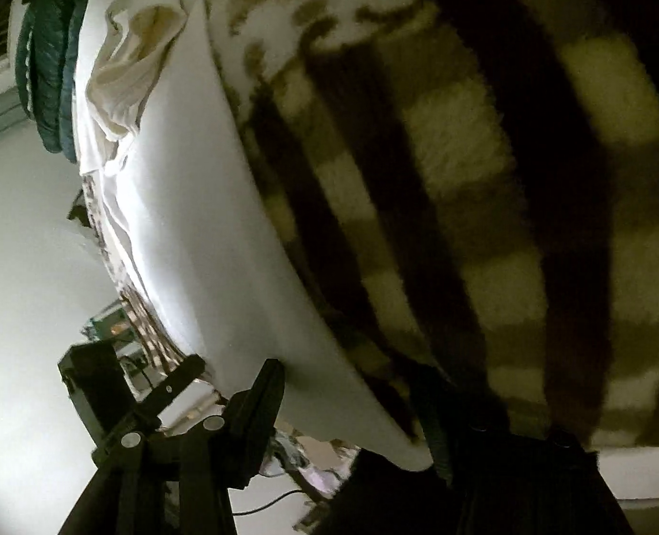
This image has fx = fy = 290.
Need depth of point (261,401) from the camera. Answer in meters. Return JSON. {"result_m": 0.09}
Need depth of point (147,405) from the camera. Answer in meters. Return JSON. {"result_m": 0.21}
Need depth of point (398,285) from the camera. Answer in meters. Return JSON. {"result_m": 0.07}
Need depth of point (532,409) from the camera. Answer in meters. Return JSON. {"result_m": 0.06}
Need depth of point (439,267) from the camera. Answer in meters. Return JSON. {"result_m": 0.06}
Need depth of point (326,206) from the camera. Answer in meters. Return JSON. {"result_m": 0.08}
